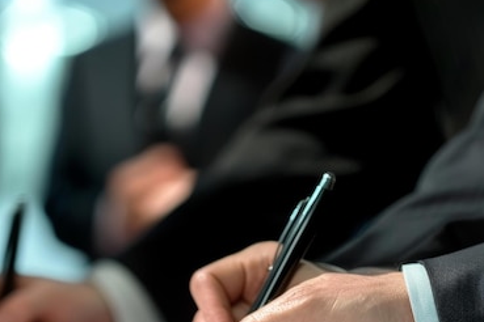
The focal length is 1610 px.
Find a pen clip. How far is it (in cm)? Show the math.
Pixel: (287, 231)
Edges: (268, 271), (303, 198)
Apparent size = √((303 - 268)² + (271 - 198)²) = 81 px
True size ≈ 4.5 cm
Distance = focal length · true size / apparent size = 1610 · 4.5 / 81 = 89.4 cm
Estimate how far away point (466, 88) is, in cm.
116.8
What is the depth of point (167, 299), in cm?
126.6
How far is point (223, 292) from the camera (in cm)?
92.0
